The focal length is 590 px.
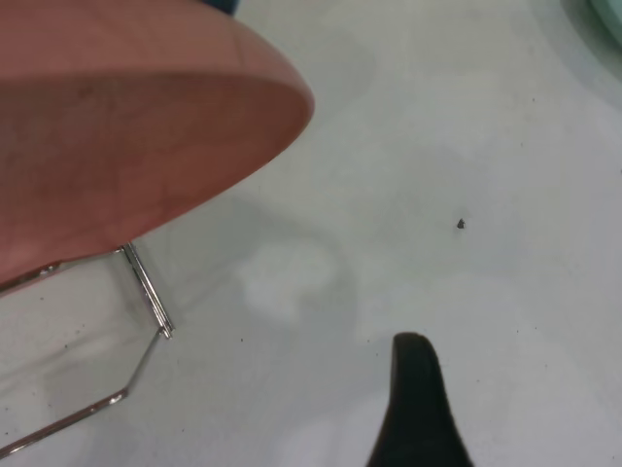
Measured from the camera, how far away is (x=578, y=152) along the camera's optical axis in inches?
12.16

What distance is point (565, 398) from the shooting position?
0.993 ft

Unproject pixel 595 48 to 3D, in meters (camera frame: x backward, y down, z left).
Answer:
(-0.314, -0.101, -0.145)

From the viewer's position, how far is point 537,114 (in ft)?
0.994

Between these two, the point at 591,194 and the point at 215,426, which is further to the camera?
the point at 591,194

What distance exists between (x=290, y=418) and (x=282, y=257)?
0.071 metres

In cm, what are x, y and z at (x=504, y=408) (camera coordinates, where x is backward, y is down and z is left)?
(-29.3, 8.2, -9.1)

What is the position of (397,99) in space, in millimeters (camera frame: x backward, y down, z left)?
(-283, -67, -38)

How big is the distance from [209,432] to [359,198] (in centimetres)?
12.2

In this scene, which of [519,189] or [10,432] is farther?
[519,189]

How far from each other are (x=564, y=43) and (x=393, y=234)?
13.7 cm

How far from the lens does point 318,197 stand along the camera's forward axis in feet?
0.887

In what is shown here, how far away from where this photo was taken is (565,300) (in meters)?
0.304

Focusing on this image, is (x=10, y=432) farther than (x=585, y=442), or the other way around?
(x=585, y=442)

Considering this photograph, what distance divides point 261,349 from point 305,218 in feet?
0.202

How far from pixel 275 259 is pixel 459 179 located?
0.099 metres

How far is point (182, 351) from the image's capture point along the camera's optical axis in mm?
252

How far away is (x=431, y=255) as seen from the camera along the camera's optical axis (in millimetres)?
285

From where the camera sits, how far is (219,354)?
0.256 m

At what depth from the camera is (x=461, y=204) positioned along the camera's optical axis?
290mm

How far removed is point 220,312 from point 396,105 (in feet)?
0.415
